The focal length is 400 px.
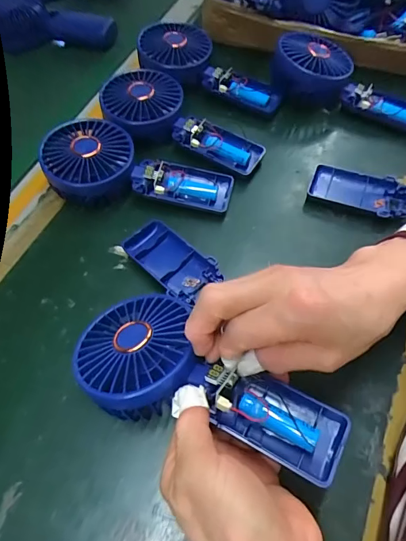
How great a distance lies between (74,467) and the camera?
0.27 m

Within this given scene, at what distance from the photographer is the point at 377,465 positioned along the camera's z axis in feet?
0.88

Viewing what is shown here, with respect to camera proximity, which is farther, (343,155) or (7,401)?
(343,155)

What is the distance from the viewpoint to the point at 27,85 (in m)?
0.70

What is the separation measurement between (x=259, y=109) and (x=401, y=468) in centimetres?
37.4

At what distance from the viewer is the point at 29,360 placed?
31.1 centimetres

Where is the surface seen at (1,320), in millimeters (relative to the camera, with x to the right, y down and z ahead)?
(-168, 42, 329)

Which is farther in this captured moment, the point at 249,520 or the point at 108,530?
the point at 108,530

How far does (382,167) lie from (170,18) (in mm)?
437

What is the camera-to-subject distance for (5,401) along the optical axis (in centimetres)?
29.7

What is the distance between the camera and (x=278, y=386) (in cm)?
24.8

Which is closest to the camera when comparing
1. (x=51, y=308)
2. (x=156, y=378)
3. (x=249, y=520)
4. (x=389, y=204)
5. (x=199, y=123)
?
(x=249, y=520)

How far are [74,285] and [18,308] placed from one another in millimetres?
49

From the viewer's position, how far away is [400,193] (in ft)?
1.24

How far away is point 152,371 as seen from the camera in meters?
0.24

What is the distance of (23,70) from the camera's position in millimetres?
699

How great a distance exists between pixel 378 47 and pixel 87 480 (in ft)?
1.73

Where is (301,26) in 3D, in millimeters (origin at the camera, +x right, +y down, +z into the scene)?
(117, -289, 468)

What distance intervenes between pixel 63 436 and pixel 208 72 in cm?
41.4

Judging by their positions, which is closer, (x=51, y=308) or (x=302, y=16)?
(x=51, y=308)

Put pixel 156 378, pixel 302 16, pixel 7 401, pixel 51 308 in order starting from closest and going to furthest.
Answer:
pixel 156 378
pixel 7 401
pixel 51 308
pixel 302 16

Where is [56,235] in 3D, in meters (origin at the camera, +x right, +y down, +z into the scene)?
(-0.141, -0.033, 0.380)

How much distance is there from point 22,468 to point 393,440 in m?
0.26
